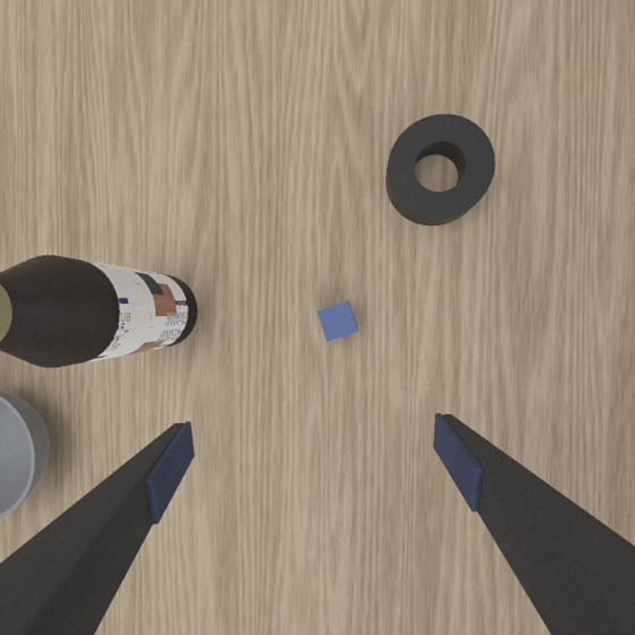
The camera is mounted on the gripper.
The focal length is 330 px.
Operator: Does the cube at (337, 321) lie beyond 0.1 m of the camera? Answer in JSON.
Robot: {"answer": true}
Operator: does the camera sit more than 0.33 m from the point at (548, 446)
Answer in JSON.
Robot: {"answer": false}
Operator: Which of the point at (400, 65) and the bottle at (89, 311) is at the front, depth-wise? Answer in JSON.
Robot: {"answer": "bottle at (89, 311)"}
